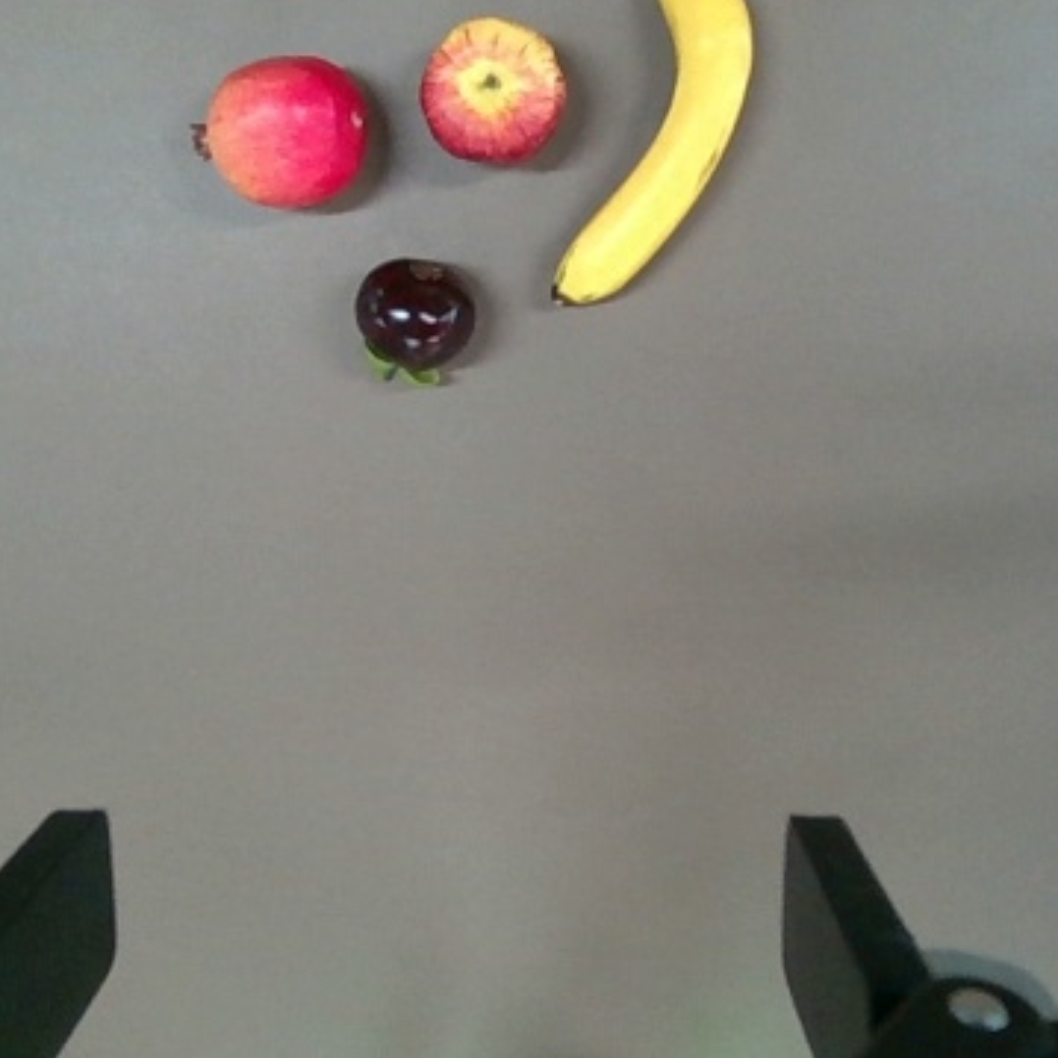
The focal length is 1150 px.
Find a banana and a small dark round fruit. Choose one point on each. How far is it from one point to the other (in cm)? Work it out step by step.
Banana: pixel (702, 4), depth ≈ 55.5 cm
Small dark round fruit: pixel (414, 310), depth ≈ 57.3 cm
Offset across the image ≈ 20.5 cm
Depth offset = 57.3 − 55.5 = 1.8 cm
Total distance = √(offset across the image² + depth offset²) = √(20.5² + 1.8²) = 20.6 cm
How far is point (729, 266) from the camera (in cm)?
60.9
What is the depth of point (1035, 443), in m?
0.612
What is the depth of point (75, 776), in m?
0.689
